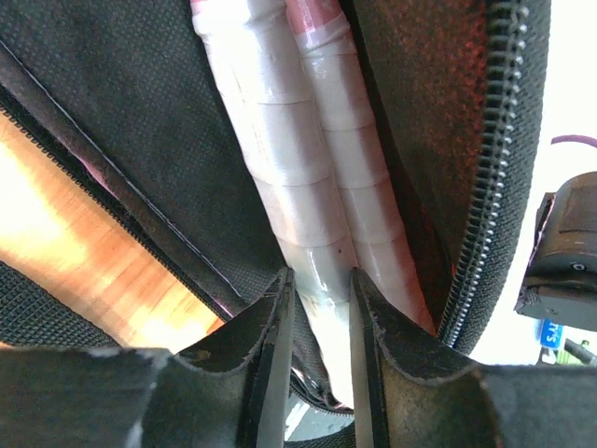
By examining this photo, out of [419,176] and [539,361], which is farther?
[539,361]

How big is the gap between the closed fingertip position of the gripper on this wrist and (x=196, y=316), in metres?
0.057

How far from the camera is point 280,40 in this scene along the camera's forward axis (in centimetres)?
11.1

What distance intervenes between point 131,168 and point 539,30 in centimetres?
11.3

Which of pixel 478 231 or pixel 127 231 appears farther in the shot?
pixel 127 231

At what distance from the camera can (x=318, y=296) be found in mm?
141

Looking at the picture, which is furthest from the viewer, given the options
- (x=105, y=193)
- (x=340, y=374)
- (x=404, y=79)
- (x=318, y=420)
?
(x=318, y=420)

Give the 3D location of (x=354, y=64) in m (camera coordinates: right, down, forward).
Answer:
(0.016, -0.047, 0.118)

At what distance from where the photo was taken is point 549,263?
0.217 meters

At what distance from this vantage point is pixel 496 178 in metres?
0.086

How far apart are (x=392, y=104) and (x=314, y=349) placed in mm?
96

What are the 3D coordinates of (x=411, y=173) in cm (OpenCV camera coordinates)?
(3.5, -1.6, 12.3)

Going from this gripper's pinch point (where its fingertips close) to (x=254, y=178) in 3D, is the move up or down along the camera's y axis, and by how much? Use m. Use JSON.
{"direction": "up", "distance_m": 0.034}

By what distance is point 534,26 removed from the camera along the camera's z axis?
0.224ft

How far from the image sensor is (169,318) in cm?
15.9

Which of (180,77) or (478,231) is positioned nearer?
(478,231)

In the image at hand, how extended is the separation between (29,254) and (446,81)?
125mm

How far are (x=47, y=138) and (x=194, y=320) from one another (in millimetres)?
86

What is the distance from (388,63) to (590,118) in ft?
1.684

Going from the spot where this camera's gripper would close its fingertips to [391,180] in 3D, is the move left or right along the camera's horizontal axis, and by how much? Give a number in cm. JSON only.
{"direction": "right", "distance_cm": 2.3}

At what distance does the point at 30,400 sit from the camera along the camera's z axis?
1.26 inches

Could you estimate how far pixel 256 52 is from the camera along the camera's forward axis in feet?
0.361

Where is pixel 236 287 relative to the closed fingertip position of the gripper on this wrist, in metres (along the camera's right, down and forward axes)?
(-0.033, 0.006, 0.011)

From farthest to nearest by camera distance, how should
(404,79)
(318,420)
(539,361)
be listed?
(539,361), (318,420), (404,79)

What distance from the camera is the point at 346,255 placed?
13.8 cm

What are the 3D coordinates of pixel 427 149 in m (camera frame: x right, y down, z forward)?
(0.035, -0.020, 0.108)

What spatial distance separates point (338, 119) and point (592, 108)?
1.664 feet
